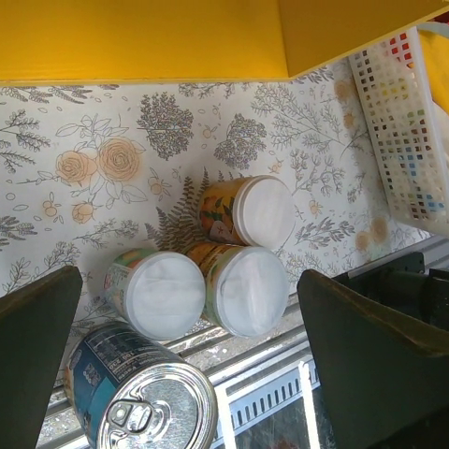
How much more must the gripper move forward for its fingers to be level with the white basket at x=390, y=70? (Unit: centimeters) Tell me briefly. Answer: About 32.5 cm along the axis.
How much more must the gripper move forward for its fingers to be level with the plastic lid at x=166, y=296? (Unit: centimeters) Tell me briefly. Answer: About 5.6 cm along the axis.
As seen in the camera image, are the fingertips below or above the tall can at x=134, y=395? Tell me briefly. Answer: The fingertips appear above the tall can at x=134, y=395 in the camera image.
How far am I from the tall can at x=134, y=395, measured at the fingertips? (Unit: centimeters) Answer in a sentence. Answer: That's about 11.9 cm.
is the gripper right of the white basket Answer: no
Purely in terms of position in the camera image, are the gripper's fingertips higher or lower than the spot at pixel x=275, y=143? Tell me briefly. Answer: The gripper's fingertips are lower in the camera image.
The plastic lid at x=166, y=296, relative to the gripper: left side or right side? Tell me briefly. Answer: Looks like left.
